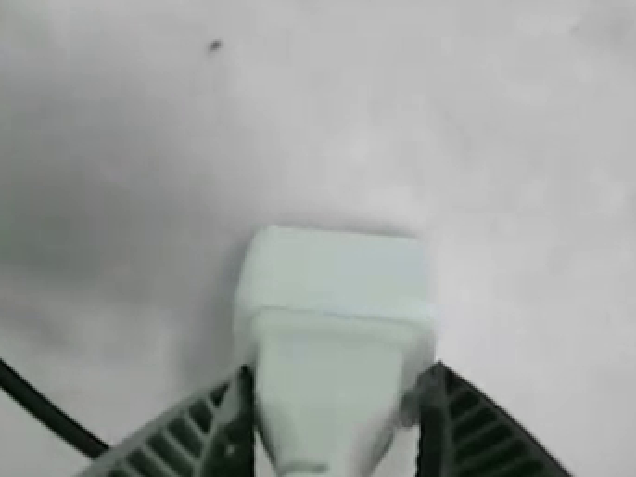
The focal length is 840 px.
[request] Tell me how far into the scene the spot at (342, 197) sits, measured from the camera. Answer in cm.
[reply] 15.8 cm.
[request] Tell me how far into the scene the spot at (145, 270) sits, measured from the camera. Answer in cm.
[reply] 16.9 cm.
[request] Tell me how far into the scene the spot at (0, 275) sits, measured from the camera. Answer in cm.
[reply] 17.1 cm.
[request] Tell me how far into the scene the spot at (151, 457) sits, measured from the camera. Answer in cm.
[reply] 10.3 cm.
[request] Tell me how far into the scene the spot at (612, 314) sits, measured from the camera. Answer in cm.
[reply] 16.6 cm.
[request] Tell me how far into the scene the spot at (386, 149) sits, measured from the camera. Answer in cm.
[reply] 15.2 cm.
